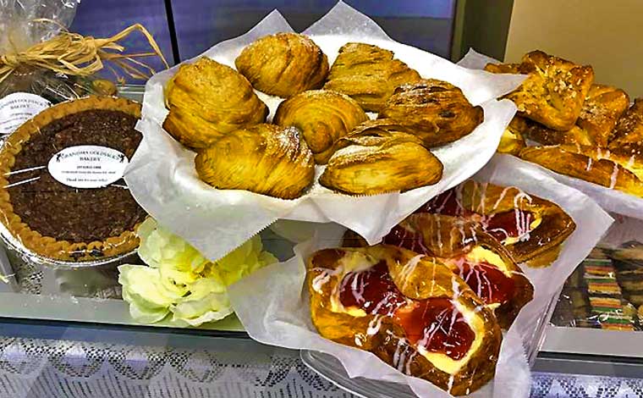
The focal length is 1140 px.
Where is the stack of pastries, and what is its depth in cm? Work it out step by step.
Position in the image: (316, 119)
Edge pixels: (168, 114), (480, 122)
Size in the image = √((480 − 168)² + (122 − 114)²) = 312 px
Real size ≈ 25.1 cm
Distance from the camera = focal length × real size ÷ size in the image = 1140 × 25.1 ÷ 312 = 91.7 cm
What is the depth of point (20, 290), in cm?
94.5
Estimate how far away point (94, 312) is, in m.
0.92
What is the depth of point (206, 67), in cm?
93.7
